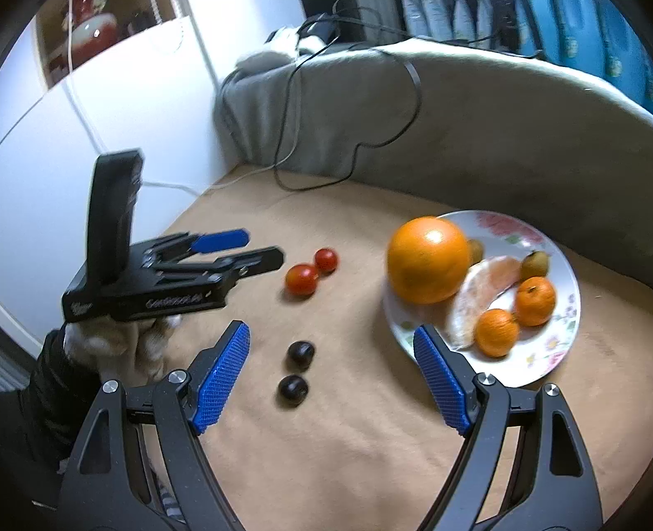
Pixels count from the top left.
Question: Find the depth of the point at x=473, y=280. Answer in centimeters. Format: JSON
Answer: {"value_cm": 18.5}

Question: closer to camera: the point at x=212, y=245 or the point at x=220, y=56? Format: JSON
Answer: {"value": "point at x=212, y=245"}

Question: Determine whether the point at x=371, y=319 is located at a distance greater than 10 cm from the camera. Format: JSON
Answer: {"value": true}

Question: Using depth, how far is the point at x=287, y=163 from the point at x=508, y=237 (centimeters)? Format: JSON
Answer: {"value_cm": 37.5}

Question: Measure the point at x=212, y=245 to the point at x=220, y=56, straight line. Answer in centimeters. Format: JSON
Answer: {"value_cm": 42.8}

Question: Does the point at x=508, y=237 fall at a range of less than 10 cm from the camera? Format: JSON
Answer: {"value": false}

